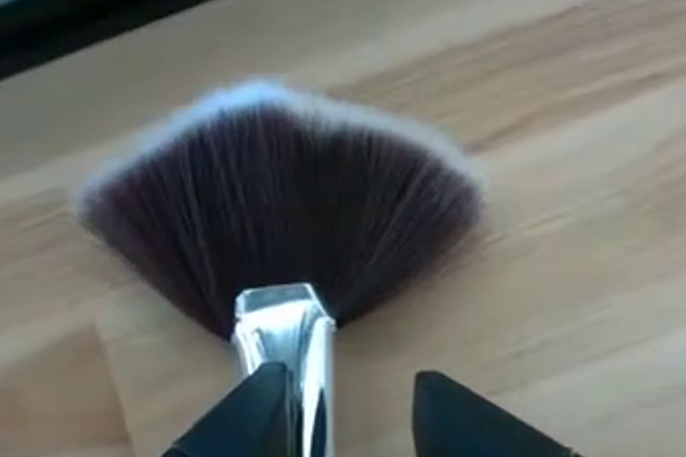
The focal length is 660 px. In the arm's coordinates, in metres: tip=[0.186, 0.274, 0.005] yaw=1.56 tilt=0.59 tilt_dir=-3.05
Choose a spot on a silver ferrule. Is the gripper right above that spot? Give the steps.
Silver ferrule: pixel (295, 346)
Spot straight below the gripper: (356, 396)
Offset right in the picture: about -0.009 m
Offset up in the picture: about 0.008 m
Picture right, in the arm's axes = (cos(yaw), sin(yaw)) = (cos(1.56), sin(1.56)) = (0.011, 1.000)
Picture up, in the arm's axes = (-sin(yaw), cos(yaw)) = (-1.000, 0.011)
Move = offset right * picture right + offset up * picture up = -0.009 * (0.011, 1.000) + 0.008 * (-1.000, 0.011) = (-0.008, -0.009) m
New position = tip + move = (0.186, 0.274) + (-0.008, -0.009) = (0.178, 0.265) m
Length of the move = sqrt((-0.008)^2 + (-0.009)^2) = 0.012 m
Lined up (within 0.02 m)? 0.012 < 0.02, so yes
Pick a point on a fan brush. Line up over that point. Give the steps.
Fan brush: pixel (287, 216)
Spot straight below the gripper: (356, 396)
Offset right in the picture: about -0.010 m
Offset up in the picture: about 0.029 m
Picture right, in the arm's axes = (cos(yaw), sin(yaw)) = (cos(1.56), sin(1.56)) = (0.011, 1.000)
Picture up, in the arm's axes = (-sin(yaw), cos(yaw)) = (-1.000, 0.011)
Move = offset right * picture right + offset up * picture up = -0.010 * (0.011, 1.000) + 0.029 * (-1.000, 0.011) = (-0.029, -0.010) m
New position = tip + move = (0.186, 0.274) + (-0.029, -0.010) = (0.157, 0.264) m
Length of the move = sqrt((-0.029)^2 + (-0.010)^2) = 0.031 m
Lined up before moving (within 0.02 m)? 0.031 >= 0.02, so no
